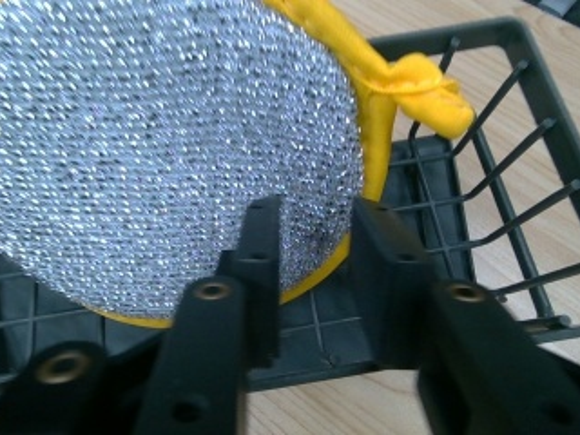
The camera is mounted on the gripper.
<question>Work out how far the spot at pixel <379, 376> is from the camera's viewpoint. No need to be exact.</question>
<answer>Looks like 18 centimetres.</answer>
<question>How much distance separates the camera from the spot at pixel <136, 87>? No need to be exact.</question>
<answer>9 centimetres from the camera.</answer>
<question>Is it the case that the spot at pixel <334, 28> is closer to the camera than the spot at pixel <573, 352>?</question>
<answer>Yes.</answer>
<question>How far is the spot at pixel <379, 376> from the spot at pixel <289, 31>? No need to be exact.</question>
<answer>I get 15 centimetres.</answer>
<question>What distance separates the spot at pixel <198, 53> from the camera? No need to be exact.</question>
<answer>That's 9 centimetres.</answer>
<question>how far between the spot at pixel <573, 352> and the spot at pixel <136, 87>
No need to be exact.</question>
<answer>Straight line: 21 centimetres.</answer>
